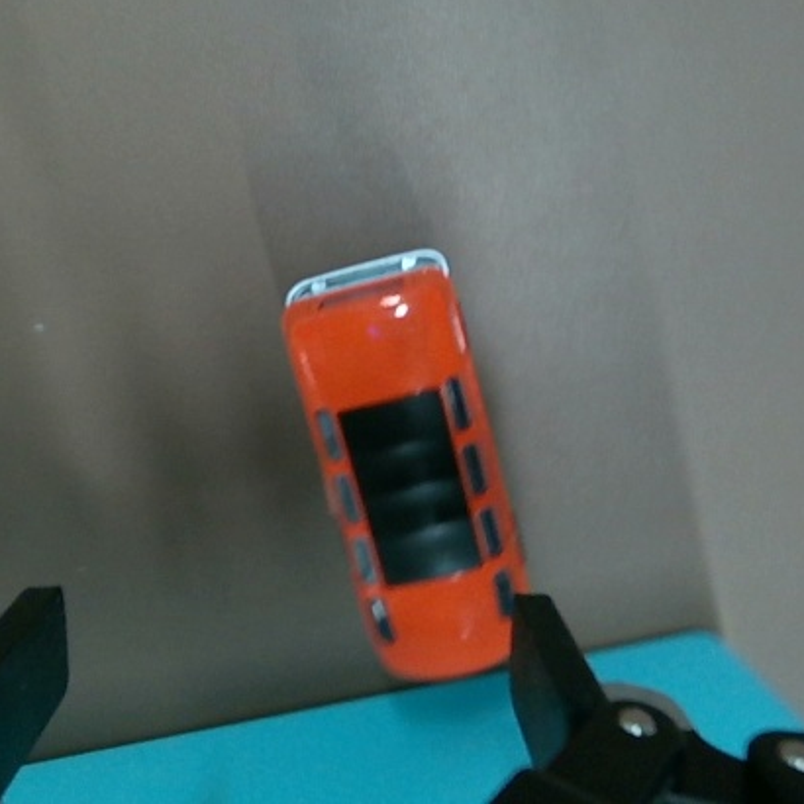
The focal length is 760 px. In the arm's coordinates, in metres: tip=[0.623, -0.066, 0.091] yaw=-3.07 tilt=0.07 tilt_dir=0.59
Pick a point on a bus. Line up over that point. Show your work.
Bus: at (401, 477)
Where the gripper would land: (329, 469)
Gap right in the picture: about 0.023 m
Gap up in the picture: about 0.016 m
Picture right, in the arm's axes = (cos(yaw), sin(yaw)) = (cos(-3.07), sin(-3.07)) = (-0.997, -0.072)
Picture up, in the arm's axes = (-sin(yaw), cos(yaw)) = (0.072, -0.997)
Move = gap right * picture right + gap up * picture up = 0.023 * (-0.997, -0.072) + 0.016 * (0.072, -0.997) = (-0.022, -0.018) m
Goal = tip + move = (0.623, -0.066) + (-0.022, -0.018) = (0.601, -0.084) m
Distance to move = sqrt((-0.022)^2 + (-0.018)^2) = 0.028 m
Lined up to begin with (within 0.02 m)? 0.028 >= 0.02, so no
